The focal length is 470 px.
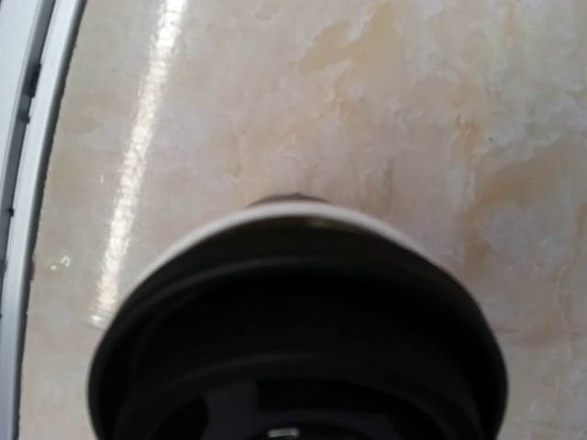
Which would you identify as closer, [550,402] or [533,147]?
[533,147]

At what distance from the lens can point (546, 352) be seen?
21.9 cm

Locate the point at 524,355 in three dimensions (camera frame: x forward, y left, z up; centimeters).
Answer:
(22.0, -12.0, -6.9)

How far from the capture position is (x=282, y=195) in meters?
0.205

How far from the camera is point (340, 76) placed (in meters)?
0.195

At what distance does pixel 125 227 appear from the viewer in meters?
0.209

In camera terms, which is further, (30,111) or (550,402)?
(550,402)

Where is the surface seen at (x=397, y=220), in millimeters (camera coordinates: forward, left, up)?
(207, -49, 0)

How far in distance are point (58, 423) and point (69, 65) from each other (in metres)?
0.188

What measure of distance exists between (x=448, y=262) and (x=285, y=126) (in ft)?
0.318

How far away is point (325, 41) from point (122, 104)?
9.3 centimetres

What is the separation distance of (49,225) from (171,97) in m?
0.085

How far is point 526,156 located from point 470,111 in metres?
0.034

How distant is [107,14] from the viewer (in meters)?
0.190

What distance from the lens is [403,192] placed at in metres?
0.204

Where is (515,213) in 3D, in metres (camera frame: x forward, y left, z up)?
(0.205, -0.106, 0.003)

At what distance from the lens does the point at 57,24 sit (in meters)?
0.191

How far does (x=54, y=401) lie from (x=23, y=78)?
6.60 inches

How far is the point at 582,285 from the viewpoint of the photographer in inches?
8.35

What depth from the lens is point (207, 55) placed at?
194mm
